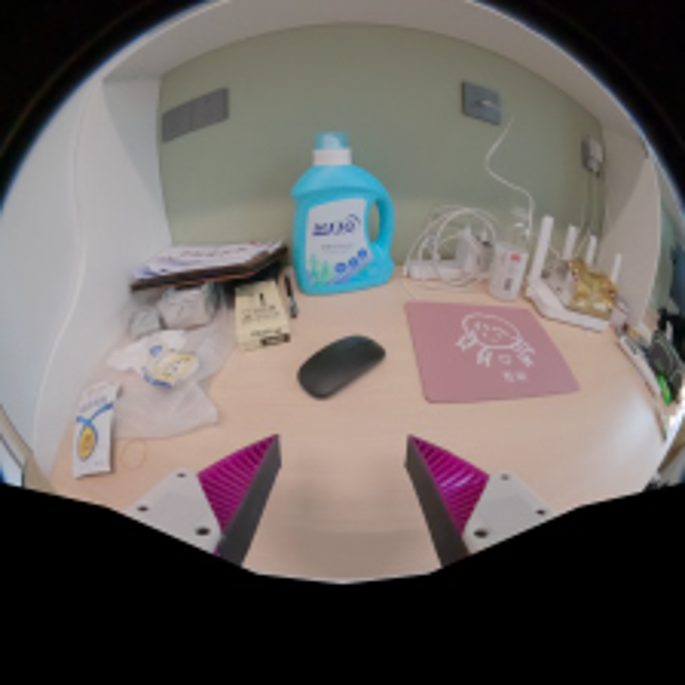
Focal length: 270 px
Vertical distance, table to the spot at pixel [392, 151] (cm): 25.2
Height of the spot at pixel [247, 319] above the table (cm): 3.2
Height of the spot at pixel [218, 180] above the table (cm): 21.8
